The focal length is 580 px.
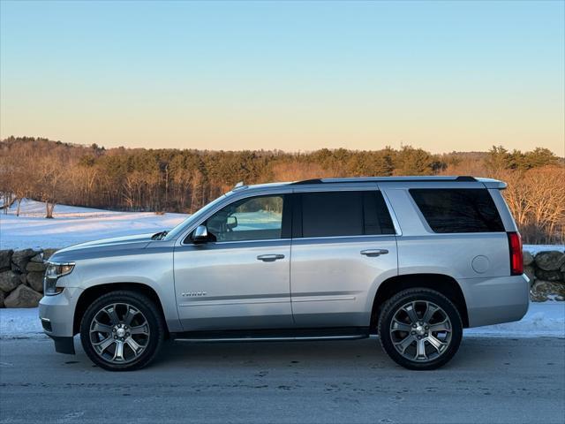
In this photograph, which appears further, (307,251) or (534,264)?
(534,264)

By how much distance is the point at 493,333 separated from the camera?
25.1 feet

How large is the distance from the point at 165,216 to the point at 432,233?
212 ft

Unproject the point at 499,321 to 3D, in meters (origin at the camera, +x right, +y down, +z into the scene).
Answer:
(2.24, 1.13, 6.00)

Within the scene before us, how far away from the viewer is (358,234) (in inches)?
235

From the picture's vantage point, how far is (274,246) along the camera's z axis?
19.4 ft

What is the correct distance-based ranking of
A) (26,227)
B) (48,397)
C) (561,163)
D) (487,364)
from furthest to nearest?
(561,163) > (26,227) > (487,364) > (48,397)

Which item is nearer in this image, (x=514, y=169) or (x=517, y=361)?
(x=517, y=361)

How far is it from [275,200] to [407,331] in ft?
6.27

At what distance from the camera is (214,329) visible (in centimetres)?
593

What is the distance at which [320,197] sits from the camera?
6.09 m

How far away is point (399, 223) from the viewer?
6.00m

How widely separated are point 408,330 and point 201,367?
7.25ft

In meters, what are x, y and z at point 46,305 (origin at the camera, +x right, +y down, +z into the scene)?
(-2.43, 0.96, 5.98)

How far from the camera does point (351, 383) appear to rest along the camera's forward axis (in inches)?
220

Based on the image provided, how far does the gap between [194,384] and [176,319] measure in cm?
69

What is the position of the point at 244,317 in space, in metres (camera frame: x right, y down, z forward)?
(-0.39, 1.07, 5.87)

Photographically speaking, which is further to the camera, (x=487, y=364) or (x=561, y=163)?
(x=561, y=163)

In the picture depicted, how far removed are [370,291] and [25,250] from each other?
641cm

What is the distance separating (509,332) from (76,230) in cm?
4819

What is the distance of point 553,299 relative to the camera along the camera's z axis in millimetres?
9672

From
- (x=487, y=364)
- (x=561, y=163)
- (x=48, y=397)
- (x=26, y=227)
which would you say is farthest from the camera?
(x=561, y=163)

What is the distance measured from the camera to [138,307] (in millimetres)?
5883
